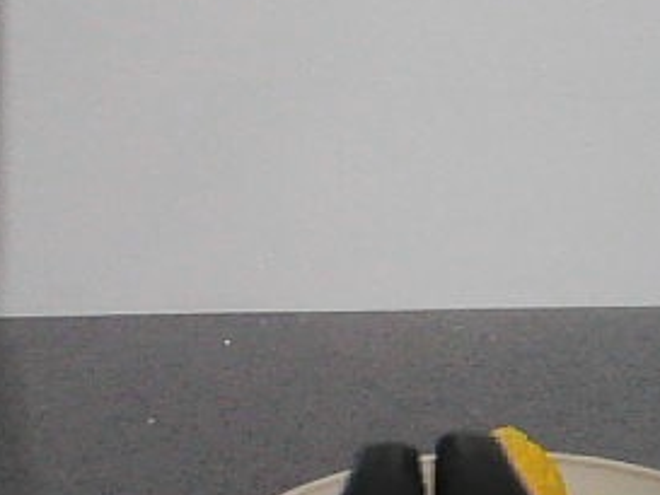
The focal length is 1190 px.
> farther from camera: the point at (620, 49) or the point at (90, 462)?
The point at (620, 49).
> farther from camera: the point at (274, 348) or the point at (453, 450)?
The point at (274, 348).
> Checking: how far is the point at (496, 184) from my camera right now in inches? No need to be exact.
27in.
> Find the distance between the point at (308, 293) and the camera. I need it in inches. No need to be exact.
28in.
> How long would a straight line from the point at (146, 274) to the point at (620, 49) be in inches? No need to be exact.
12in.
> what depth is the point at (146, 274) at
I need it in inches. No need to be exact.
28in.
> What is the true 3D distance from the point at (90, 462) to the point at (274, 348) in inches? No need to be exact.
5in.
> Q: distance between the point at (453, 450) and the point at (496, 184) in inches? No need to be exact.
23in.
